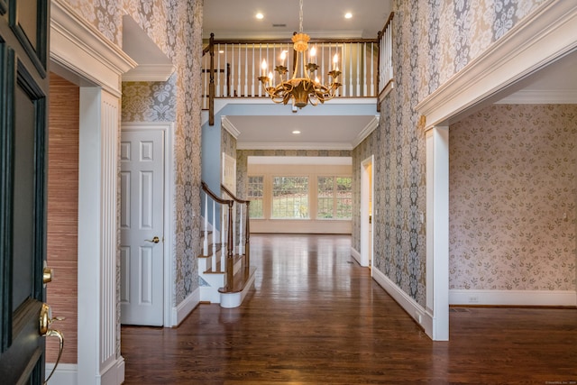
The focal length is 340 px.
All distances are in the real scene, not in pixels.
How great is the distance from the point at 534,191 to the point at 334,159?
7.66 meters

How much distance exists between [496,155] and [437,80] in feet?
6.01

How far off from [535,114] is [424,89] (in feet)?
6.34

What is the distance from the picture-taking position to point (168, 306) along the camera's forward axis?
3467 mm

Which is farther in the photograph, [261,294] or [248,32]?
[248,32]

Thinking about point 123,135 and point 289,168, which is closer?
point 123,135

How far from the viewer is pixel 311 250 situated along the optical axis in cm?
846

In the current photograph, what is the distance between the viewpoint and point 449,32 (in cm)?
285

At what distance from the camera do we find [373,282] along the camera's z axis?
17.4 feet

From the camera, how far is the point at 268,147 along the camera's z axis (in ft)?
30.3

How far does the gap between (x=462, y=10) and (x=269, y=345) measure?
3.21m

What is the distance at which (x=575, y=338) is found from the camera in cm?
325

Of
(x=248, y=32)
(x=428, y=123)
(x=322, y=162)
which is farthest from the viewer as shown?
(x=322, y=162)

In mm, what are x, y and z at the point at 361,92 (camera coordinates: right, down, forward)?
(1289, -1778, 6004)

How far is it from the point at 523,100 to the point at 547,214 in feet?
4.79

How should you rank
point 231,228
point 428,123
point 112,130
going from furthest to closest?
point 231,228, point 428,123, point 112,130

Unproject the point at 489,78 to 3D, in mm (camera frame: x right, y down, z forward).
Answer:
(1339, -758, 2256)

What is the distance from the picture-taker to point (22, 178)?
88cm

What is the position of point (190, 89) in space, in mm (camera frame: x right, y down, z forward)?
(-1159, -1218, 4004)

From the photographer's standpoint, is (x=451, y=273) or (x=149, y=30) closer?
(x=149, y=30)

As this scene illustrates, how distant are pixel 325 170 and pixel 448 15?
30.0 ft

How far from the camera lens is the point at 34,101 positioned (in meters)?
0.97

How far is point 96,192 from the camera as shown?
6.96 ft
